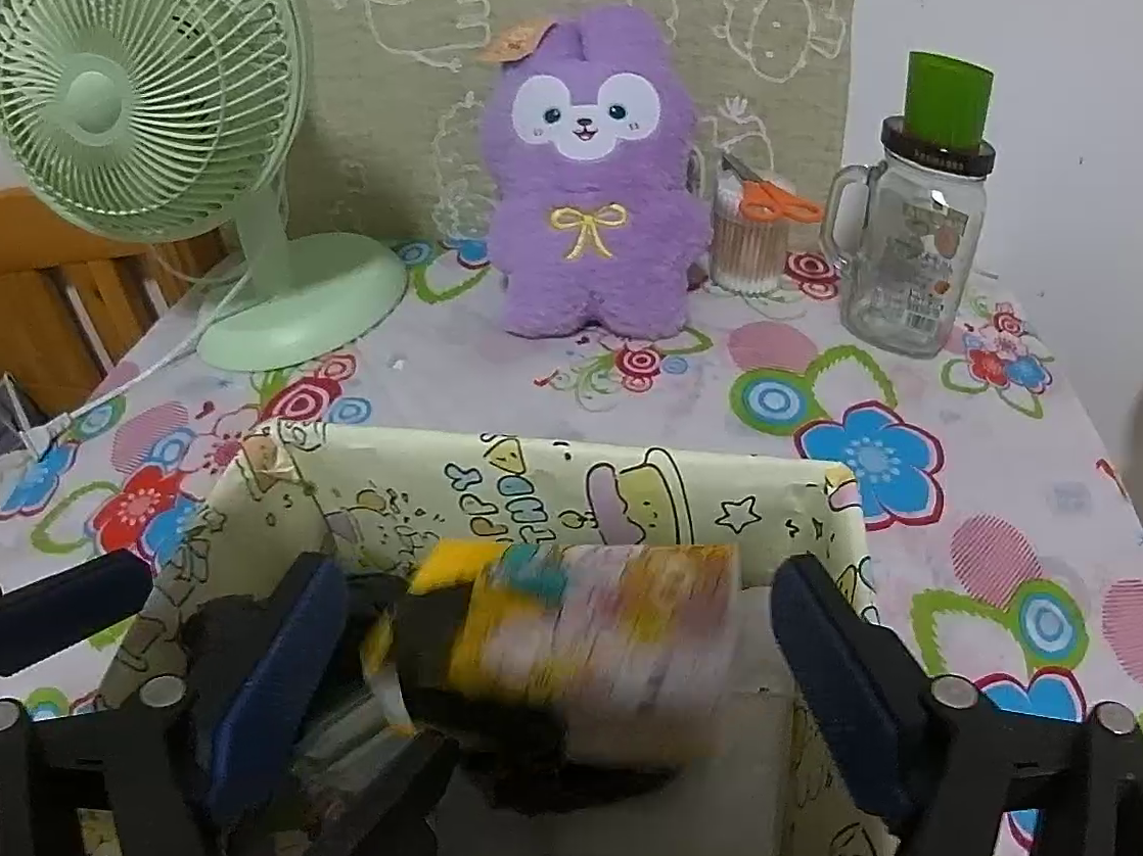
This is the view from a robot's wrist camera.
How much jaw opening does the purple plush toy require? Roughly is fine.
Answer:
0.12m.
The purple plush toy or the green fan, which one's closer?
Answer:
The green fan.
